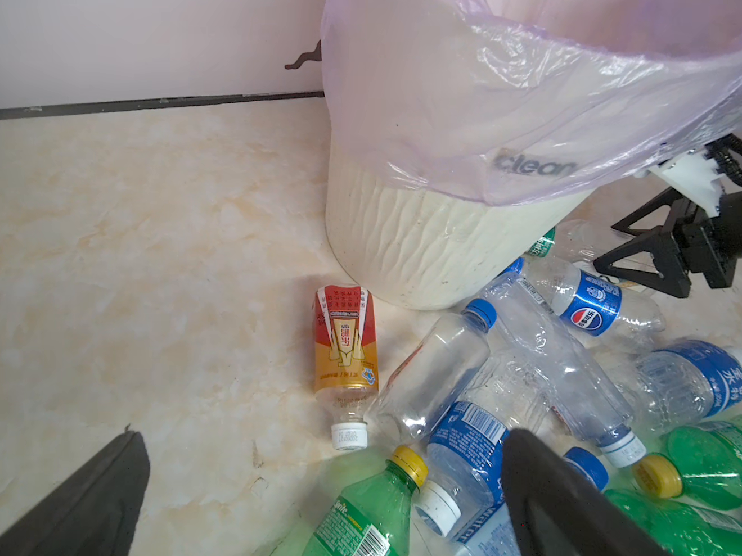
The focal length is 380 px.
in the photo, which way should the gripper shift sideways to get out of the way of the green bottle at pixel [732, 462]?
left

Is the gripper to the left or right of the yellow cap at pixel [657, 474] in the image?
left

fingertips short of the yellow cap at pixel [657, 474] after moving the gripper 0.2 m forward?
no

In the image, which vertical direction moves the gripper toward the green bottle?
down

